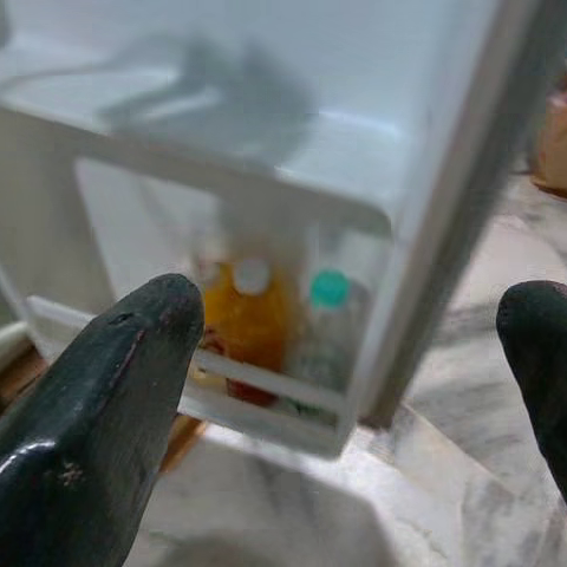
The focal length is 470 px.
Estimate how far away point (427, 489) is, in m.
0.783
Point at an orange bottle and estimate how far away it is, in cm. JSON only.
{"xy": [246, 300], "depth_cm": 40.0}
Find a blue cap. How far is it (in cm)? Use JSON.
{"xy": [331, 286], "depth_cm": 37.2}
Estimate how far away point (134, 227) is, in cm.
43.2
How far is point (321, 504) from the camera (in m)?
0.746
